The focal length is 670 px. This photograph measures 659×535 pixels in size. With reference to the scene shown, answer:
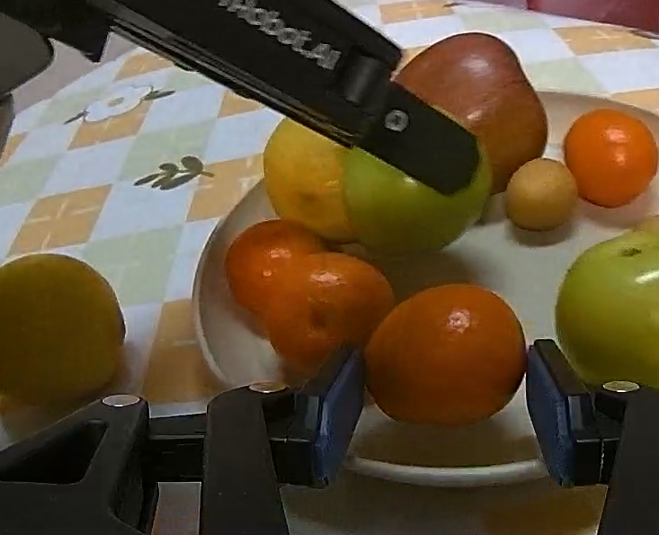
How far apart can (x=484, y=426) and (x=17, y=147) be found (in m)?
0.41

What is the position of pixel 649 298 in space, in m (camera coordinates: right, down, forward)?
(0.078, 0.009, 0.153)

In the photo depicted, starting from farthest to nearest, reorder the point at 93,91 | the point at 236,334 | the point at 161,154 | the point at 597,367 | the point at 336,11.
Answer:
the point at 93,91 → the point at 161,154 → the point at 236,334 → the point at 597,367 → the point at 336,11

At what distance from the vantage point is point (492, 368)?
132 millimetres

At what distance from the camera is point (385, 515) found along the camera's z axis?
173 mm

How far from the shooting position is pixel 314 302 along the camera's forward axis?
193mm

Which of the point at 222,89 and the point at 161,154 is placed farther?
the point at 222,89

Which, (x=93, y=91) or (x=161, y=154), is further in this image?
(x=93, y=91)

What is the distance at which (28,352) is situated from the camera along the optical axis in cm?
20.7

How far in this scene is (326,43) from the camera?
11.3 centimetres

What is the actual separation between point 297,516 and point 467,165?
10.8cm

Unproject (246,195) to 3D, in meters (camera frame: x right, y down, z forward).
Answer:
(-0.033, -0.028, 0.265)

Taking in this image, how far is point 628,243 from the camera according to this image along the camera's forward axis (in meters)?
0.17

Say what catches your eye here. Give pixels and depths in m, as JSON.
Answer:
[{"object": "orange", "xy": [446, 354], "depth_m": 0.133}, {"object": "yellow fruit", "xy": [44, 327], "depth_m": 0.208}]

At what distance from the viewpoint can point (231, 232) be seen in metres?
0.25

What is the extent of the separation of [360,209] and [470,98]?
0.07 m

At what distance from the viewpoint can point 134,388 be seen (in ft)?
0.77

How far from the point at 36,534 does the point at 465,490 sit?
0.434 feet
